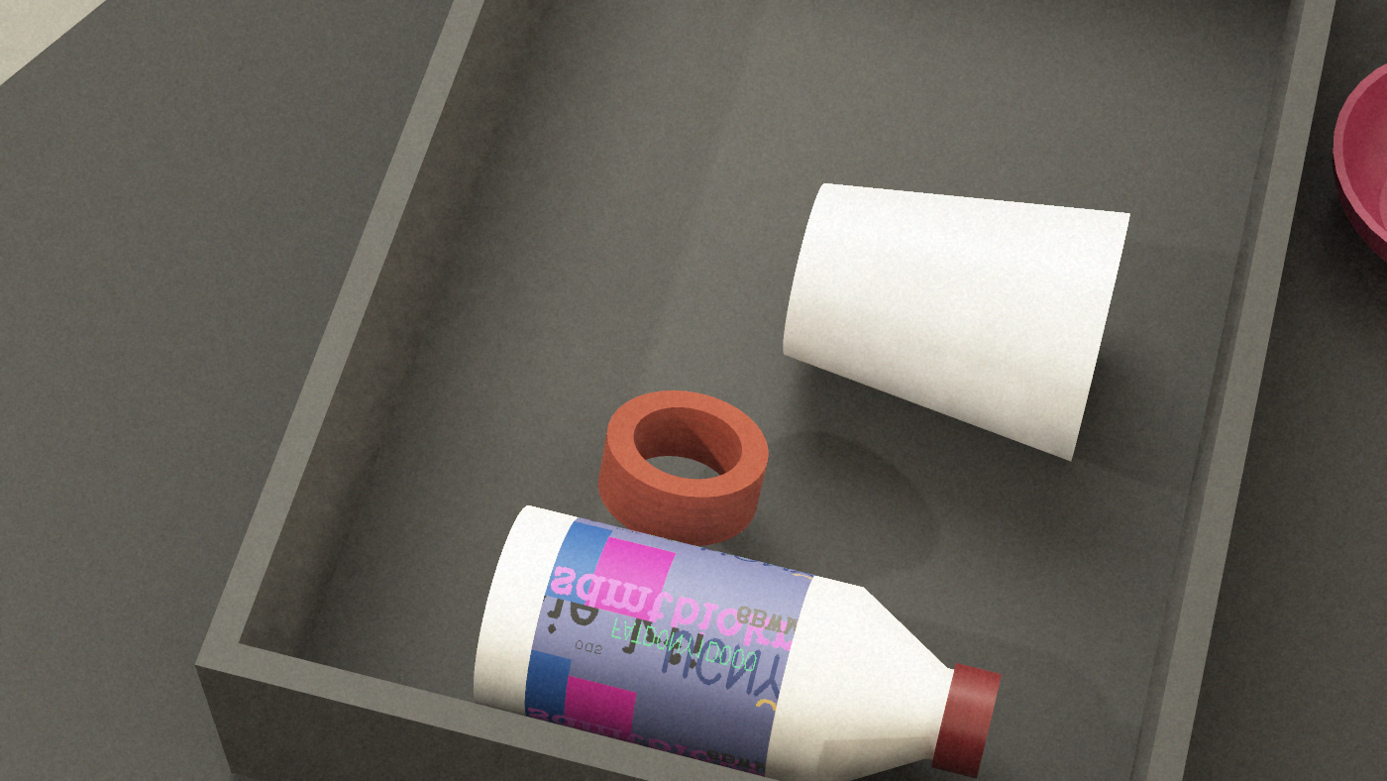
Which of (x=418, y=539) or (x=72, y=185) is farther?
(x=72, y=185)

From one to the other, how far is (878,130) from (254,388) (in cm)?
22.0

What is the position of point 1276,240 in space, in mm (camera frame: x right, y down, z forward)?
(170, -44, 836)

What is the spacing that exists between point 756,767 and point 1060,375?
14.3 cm

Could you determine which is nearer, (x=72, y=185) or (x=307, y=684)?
(x=307, y=684)

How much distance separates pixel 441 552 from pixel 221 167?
161 millimetres

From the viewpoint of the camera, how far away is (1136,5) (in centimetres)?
96.9

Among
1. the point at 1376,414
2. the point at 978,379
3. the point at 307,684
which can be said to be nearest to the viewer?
the point at 307,684

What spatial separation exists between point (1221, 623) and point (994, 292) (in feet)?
0.406

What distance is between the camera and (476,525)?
0.868 m

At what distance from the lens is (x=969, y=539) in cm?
86.7

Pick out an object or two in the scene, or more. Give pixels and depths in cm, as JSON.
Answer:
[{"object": "cup", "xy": [959, 304], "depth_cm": 83.2}]

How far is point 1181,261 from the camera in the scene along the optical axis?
918 millimetres

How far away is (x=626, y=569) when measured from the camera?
0.796 metres

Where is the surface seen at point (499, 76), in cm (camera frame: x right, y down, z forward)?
(-6.2, -10.1, 92.4)

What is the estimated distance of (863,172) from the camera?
3.063 ft

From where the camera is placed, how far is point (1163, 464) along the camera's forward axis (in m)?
0.881

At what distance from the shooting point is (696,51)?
95.7 centimetres
